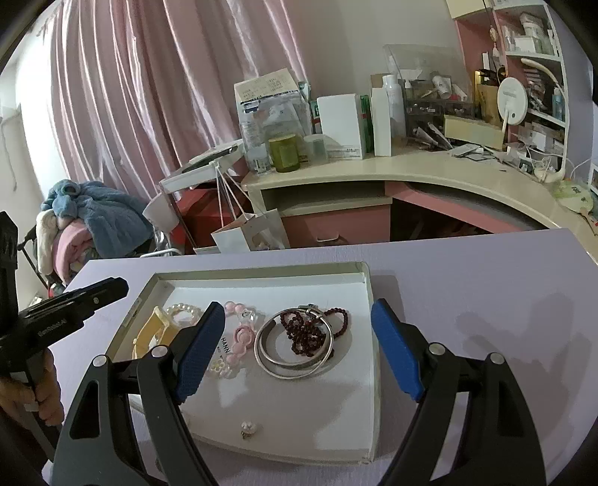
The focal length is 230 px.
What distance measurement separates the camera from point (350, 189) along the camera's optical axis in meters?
0.644

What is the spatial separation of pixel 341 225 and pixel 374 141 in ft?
0.870

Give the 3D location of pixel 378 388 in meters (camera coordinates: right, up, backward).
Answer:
(0.058, -0.106, -0.136)

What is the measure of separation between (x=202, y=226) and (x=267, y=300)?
51.0cm

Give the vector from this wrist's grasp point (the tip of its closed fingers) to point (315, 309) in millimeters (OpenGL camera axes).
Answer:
(15, -28, -87)

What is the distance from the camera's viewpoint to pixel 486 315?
0.543ft

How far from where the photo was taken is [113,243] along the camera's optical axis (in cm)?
78.7

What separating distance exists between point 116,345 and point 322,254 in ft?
0.994

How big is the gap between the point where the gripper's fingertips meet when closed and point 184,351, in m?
0.072

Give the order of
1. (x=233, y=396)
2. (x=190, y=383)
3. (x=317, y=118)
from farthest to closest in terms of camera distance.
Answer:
(x=317, y=118) > (x=233, y=396) > (x=190, y=383)

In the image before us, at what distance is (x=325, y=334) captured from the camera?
200 millimetres

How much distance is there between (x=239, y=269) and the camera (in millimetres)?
268

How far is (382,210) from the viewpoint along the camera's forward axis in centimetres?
61.7

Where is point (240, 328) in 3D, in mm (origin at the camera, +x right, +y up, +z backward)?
(-57, -86, -215)

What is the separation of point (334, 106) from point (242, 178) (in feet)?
1.077

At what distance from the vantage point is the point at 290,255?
1.026 ft

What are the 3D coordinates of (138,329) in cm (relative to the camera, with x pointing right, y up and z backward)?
(-21.6, -11.7, -24.0)

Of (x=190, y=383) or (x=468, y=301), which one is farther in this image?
(x=468, y=301)

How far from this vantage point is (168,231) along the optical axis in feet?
2.035

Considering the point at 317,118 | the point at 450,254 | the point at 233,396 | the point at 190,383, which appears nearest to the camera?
the point at 190,383

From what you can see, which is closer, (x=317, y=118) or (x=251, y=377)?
(x=251, y=377)

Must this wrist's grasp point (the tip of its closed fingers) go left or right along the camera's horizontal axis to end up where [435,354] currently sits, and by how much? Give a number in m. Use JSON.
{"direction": "right", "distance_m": 0.048}

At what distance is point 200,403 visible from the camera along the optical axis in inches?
6.37

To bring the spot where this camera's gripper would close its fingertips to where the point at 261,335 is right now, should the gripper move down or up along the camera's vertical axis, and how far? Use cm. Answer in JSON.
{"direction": "down", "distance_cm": 5.3}

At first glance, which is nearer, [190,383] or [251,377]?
[190,383]

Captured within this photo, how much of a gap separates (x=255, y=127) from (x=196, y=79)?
0.459 m

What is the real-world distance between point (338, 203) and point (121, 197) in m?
1.081
